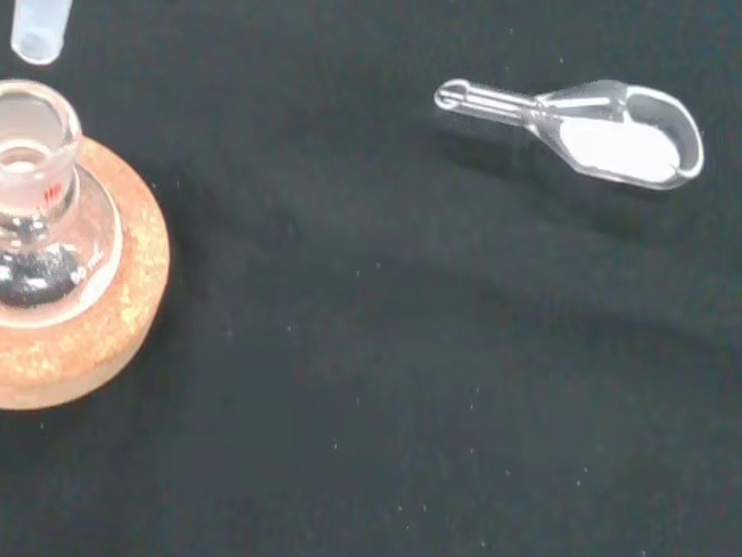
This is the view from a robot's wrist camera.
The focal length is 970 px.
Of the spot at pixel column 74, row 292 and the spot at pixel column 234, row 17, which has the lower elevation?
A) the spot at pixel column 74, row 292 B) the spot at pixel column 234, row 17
B
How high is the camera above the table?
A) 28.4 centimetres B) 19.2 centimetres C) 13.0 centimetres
A
